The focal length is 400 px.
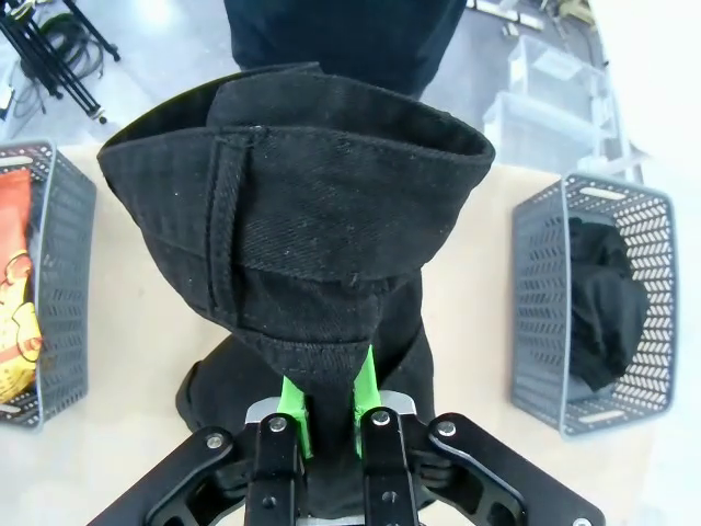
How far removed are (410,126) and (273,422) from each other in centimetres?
9.2

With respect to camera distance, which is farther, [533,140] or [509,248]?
[533,140]

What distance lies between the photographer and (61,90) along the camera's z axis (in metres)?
1.222

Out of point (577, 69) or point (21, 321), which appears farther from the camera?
point (577, 69)

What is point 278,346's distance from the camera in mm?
107

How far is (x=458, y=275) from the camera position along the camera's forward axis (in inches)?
19.25

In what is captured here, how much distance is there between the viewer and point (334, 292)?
10.6 cm

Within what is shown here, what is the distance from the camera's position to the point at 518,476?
0.266 ft

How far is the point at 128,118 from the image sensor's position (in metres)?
1.270

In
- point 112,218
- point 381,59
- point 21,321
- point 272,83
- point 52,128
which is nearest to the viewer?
point 272,83

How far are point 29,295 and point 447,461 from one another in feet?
1.319

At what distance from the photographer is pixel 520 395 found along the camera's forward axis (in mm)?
464

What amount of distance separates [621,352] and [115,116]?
165.0 cm

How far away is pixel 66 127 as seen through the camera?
1.227 metres

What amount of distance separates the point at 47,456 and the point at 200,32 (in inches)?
61.51

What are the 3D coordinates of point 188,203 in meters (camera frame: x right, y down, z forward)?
(-0.049, -0.021, 0.115)

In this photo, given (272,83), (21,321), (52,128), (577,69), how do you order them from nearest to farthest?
(272,83), (21,321), (52,128), (577,69)

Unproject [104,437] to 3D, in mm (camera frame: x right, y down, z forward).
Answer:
(-309, 209, 407)

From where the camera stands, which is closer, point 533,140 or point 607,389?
point 607,389

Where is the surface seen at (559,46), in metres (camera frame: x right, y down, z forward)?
(1.087, -1.168, 1.625)

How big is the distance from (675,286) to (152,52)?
1773 mm

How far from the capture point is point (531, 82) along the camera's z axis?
5.132 feet

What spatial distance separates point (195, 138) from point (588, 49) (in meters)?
2.385
